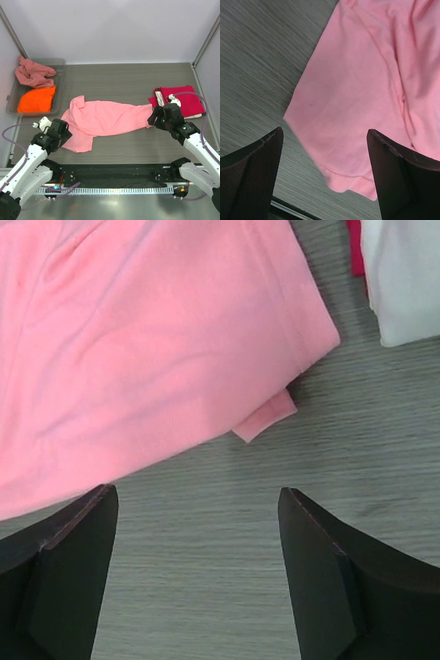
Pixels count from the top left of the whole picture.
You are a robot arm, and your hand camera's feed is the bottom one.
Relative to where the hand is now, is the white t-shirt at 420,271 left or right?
Right.

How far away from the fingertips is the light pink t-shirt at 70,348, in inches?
Around 6.5 in.

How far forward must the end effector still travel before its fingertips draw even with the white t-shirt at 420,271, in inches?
Around 2.8 in.

